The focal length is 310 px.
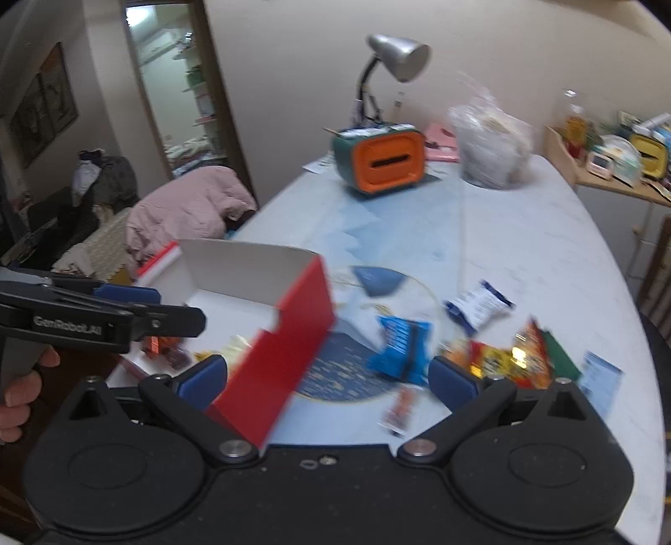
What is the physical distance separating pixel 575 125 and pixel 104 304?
105.4 centimetres

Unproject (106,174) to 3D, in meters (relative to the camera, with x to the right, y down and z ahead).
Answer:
(-1.428, -0.715, 1.536)

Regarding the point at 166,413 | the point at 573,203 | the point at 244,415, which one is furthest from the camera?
the point at 573,203

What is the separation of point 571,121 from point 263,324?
96.4 cm

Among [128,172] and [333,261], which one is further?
[128,172]

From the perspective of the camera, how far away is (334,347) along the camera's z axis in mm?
394

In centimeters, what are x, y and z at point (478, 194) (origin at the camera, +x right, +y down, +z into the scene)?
(34.8, -21.3, 64.9)

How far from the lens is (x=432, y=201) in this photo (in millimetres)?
649

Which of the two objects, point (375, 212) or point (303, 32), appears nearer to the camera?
point (375, 212)

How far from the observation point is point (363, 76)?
79.8 centimetres

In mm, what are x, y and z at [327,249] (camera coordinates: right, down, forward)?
(-3, -66, 570)

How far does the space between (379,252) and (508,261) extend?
224 millimetres

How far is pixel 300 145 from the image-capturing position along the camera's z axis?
121.2cm

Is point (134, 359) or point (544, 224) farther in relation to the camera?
point (544, 224)

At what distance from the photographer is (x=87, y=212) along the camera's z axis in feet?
4.990

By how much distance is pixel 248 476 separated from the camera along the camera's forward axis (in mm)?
48

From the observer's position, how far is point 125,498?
1.40 inches

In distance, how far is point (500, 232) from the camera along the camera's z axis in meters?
0.521

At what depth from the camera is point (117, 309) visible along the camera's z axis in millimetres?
125

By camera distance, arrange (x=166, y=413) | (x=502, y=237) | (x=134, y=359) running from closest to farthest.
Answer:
(x=166, y=413) < (x=134, y=359) < (x=502, y=237)

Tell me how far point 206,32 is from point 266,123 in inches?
74.22

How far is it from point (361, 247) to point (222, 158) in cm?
289.6

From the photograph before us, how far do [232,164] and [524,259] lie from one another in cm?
286.8
